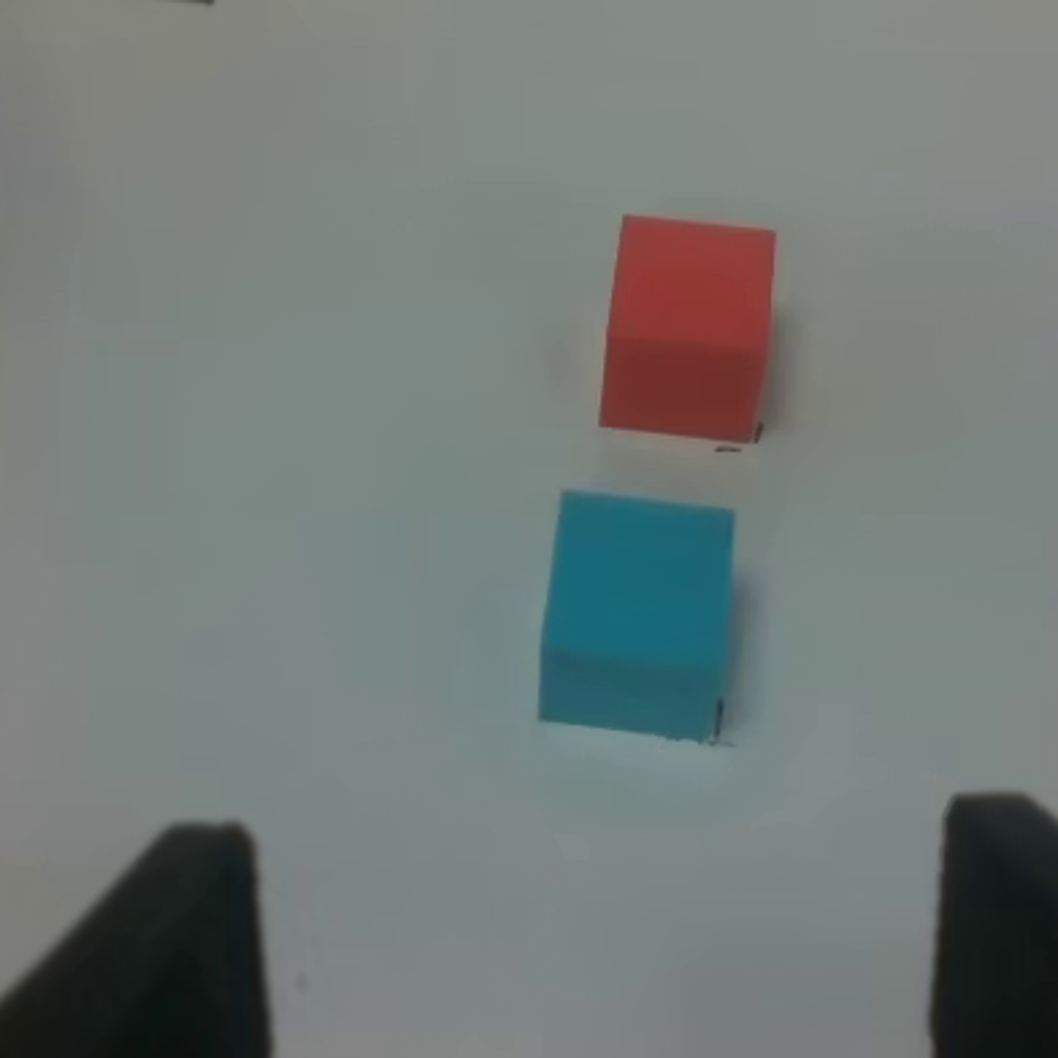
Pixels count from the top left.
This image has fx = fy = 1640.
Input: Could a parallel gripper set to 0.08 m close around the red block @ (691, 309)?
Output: yes
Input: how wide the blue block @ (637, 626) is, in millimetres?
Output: roughly 40 mm
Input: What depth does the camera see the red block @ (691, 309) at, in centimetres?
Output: About 41.3 cm.
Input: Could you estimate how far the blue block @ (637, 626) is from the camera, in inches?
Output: Estimated at 14.4 in.
